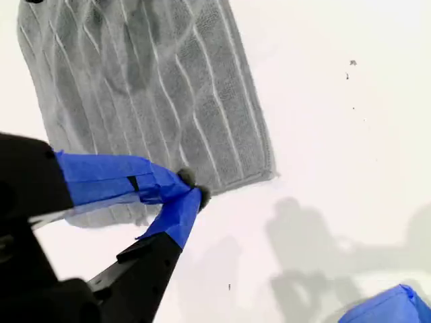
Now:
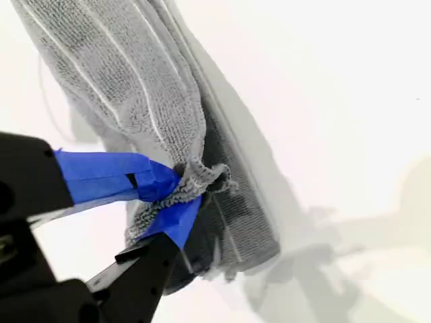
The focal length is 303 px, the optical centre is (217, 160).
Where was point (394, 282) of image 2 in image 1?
[254, 231]
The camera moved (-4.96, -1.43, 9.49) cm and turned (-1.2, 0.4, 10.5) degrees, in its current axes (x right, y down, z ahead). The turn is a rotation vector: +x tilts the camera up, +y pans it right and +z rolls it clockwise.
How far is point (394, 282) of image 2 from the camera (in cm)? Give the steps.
Match in image 1: (254, 231)
Lens distortion: small
Without the rotation = (254, 231) rotated by (1.2, -0.4, -10.5) degrees = (263, 217)
Shift in x = 263 - 394 = -131 px
Pixels from centre = 263 - 217 = 46 px
Depth = (focal length * move right - pixels from centre * move ahead) / shift = (303 * (-4.96) - 46 * 9.49) / (-131) = (-1502.88 - 436.54) / (-131) = -1939.42 / (-131) = 14.8 cm
